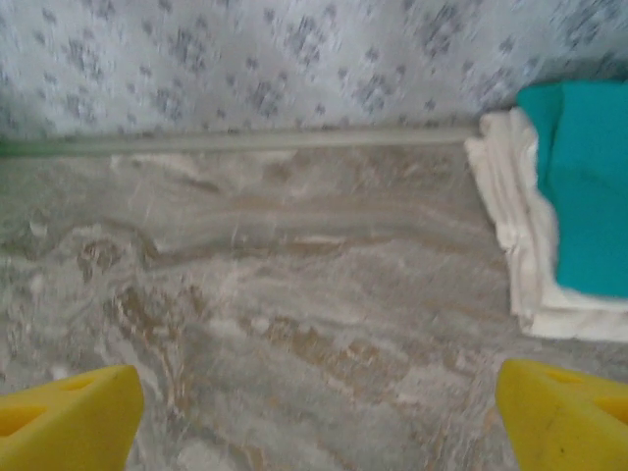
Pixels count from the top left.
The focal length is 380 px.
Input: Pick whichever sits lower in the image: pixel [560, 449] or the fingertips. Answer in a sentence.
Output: In the image, pixel [560, 449] appears lower than the fingertips.
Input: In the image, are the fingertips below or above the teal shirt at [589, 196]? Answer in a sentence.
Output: The fingertips appear below the teal shirt at [589, 196] in the image.
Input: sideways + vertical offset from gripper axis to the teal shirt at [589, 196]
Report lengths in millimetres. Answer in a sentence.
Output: Move the gripper 207 mm to the right and 24 mm down.
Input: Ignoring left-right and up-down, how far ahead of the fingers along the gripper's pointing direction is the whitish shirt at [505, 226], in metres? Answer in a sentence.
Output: Counting only the direction the gripper points, the whitish shirt at [505, 226] is ahead of the jaw tips by 0.225 m.
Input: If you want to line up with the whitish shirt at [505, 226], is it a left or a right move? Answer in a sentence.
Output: To bring the tool in line with the whitish shirt at [505, 226], nudge it right.
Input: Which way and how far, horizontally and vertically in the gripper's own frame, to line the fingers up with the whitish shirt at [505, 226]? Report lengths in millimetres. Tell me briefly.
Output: Shift 161 mm to the right and 58 mm down.
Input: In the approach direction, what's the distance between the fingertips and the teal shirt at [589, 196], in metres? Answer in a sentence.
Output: Along the tool axis, the teal shirt at [589, 196] sits beyond the tool tip by 0.202 m.
